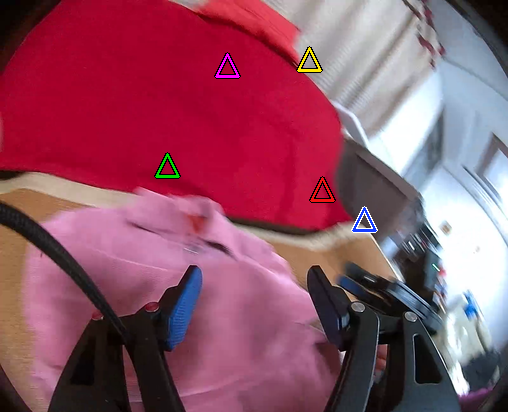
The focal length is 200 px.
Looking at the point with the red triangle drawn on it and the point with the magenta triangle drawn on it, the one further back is the point with the red triangle drawn on it.
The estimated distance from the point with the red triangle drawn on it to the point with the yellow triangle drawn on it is 0.565 meters.
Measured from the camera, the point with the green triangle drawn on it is 0.419 meters away.
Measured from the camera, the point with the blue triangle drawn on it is 0.950 meters away.
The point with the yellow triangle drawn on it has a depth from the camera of 0.583 meters.
